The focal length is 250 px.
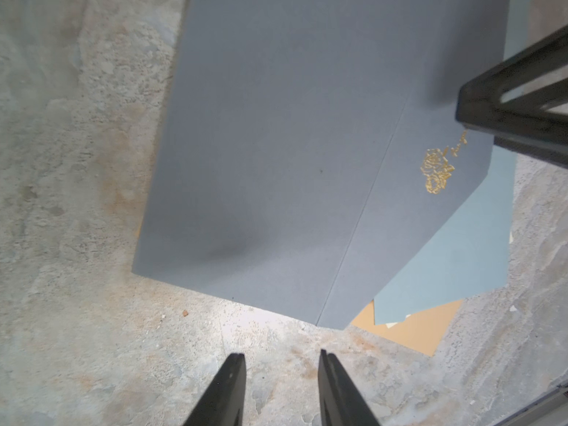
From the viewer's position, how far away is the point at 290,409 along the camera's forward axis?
16.4cm

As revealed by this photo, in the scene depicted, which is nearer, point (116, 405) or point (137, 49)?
point (137, 49)

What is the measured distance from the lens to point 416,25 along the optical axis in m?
0.127

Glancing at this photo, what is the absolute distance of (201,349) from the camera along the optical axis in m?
0.142

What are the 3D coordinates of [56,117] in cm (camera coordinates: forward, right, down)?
(11.0, -10.1, -4.0)

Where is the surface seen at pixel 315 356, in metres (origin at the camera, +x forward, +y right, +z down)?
(0.160, 0.021, 0.090)

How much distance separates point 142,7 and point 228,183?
0.078 metres

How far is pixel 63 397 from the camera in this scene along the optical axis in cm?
13.1

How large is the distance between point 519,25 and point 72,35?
22.8 centimetres

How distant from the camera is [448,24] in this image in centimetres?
13.0

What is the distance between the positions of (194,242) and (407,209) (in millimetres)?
123

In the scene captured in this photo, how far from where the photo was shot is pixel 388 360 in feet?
0.571

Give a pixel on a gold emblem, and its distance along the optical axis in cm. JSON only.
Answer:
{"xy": [435, 171], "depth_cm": 14.3}

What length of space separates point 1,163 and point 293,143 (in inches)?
5.17

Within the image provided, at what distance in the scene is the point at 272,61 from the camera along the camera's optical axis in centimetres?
12.0

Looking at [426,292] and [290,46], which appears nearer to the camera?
[290,46]

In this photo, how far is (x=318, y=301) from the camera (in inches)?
5.88

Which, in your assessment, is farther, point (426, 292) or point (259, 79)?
point (426, 292)
